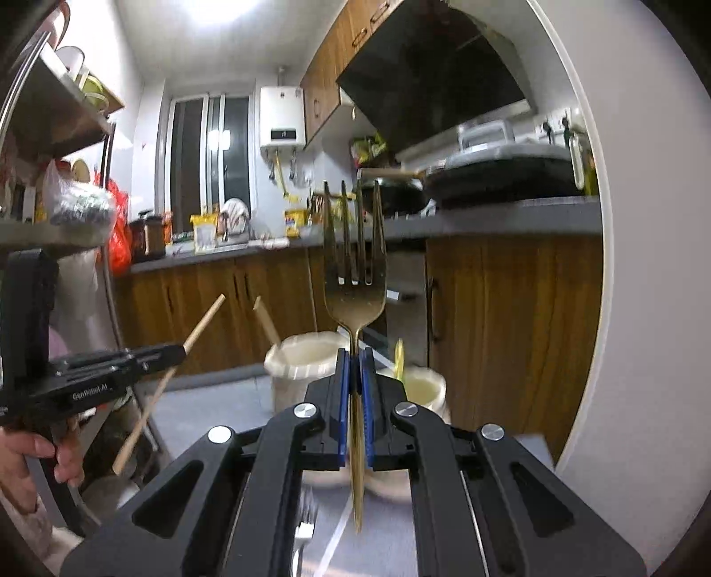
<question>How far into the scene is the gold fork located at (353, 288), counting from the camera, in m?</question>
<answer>0.133 m.</answer>
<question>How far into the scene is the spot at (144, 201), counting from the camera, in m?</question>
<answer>1.405 m.</answer>
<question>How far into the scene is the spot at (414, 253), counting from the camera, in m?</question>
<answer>0.645 m.</answer>
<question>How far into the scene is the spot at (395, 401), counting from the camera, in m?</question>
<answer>0.089 m.</answer>
